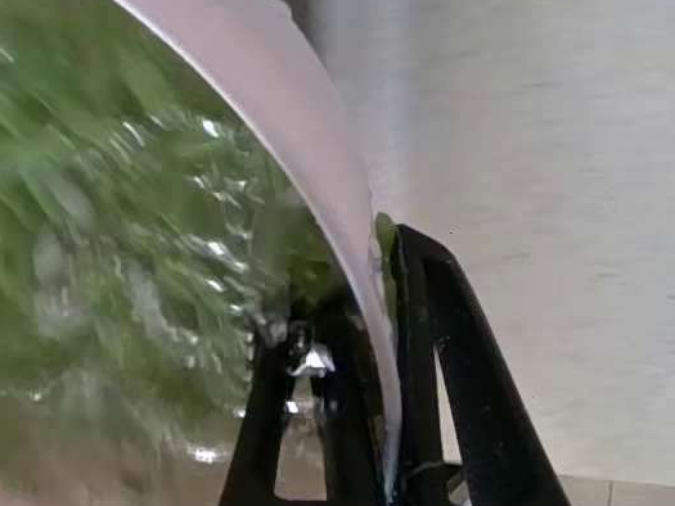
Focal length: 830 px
- the surface at (x=548, y=89)-the surface at (x=547, y=401) closer to camera: surface at (x=548, y=89)
- straight-line distance the surface at (x=547, y=401) to the surface at (x=548, y=89) (millimetres): 151
- greater camera distance (the surface at (x=581, y=452), the surface at (x=592, y=235)): surface at (x=581, y=452)
- the surface at (x=494, y=236) z distance from camera (millimetres): 361
- closer one (the surface at (x=439, y=45), the surface at (x=597, y=441)): surface at (x=439, y=45)
- straight-line distance the surface at (x=592, y=235) to the surface at (x=581, y=452) (millimetres): 118
